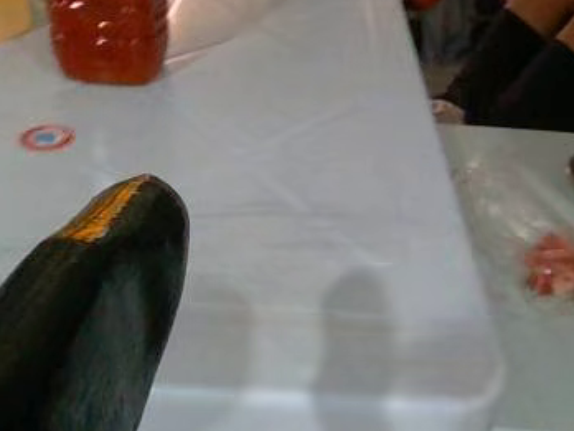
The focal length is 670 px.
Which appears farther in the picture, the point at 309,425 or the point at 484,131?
the point at 484,131

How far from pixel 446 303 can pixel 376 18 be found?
0.937 ft

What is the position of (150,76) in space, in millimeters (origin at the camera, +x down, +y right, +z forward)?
(-71, -69, 344)

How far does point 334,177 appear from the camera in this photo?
0.276 meters

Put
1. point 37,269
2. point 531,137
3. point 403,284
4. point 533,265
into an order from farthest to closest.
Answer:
point 531,137 → point 533,265 → point 403,284 → point 37,269

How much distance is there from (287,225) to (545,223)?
21.62 inches

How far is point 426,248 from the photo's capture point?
23.9 cm

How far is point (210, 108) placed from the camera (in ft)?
1.069

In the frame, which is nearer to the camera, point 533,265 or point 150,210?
point 150,210

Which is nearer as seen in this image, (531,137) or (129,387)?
(129,387)

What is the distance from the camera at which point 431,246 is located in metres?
0.239

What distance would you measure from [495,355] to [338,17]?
0.309 m

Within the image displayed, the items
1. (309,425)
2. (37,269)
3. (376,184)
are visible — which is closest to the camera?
(37,269)

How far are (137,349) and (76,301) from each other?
0.054 ft

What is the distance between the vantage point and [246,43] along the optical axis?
15.74 inches

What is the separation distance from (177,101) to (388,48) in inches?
5.73

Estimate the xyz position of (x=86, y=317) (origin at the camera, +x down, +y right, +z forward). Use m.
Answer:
(0.010, -0.020, 0.069)

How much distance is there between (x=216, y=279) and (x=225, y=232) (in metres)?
0.026

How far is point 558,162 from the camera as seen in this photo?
82.6 centimetres

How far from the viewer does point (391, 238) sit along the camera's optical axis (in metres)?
0.242

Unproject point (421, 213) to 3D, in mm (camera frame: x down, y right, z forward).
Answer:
(-1, 52, 256)

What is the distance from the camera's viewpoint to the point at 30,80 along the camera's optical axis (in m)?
0.343

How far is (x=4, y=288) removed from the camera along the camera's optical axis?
0.235 ft
